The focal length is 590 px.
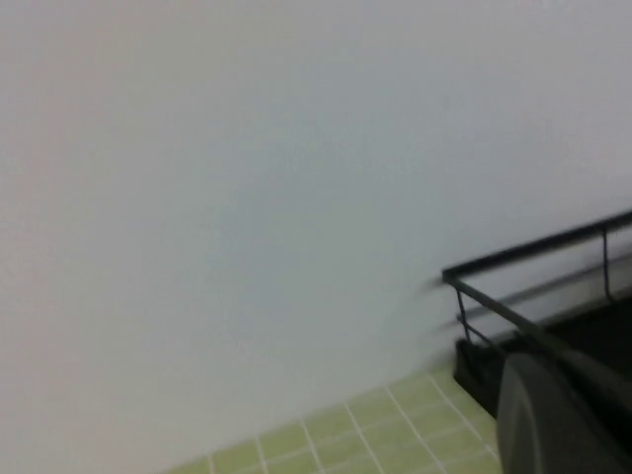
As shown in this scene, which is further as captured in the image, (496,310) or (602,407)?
(496,310)

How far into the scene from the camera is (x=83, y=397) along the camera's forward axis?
542 mm

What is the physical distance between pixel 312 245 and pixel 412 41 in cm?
20.1

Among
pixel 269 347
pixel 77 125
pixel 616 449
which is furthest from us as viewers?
pixel 269 347

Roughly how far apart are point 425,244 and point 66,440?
0.39 metres

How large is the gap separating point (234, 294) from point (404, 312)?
0.19m

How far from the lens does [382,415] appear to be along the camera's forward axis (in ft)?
2.04

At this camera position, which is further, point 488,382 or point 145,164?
point 488,382

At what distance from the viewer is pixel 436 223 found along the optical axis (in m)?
0.60

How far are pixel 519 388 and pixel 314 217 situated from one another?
1.504ft

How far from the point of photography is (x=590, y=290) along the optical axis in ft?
2.34

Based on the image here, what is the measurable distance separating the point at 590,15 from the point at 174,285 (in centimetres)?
46.6

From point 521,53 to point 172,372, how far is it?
0.44 meters

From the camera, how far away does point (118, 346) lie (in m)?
0.54

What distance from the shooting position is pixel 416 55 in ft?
1.73

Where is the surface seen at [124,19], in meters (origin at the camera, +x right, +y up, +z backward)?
(-0.138, 0.166, -0.442)

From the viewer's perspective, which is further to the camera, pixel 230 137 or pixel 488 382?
pixel 488 382

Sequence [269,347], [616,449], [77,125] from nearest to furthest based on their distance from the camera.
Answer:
[616,449] → [77,125] → [269,347]

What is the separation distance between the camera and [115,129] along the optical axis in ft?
1.53

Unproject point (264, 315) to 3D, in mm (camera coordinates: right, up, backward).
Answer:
(-46, -68, -575)

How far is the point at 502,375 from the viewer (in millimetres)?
624

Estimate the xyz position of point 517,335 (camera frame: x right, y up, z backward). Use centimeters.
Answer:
(23.6, -10.4, -69.0)

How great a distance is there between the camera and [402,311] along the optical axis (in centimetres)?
63.1
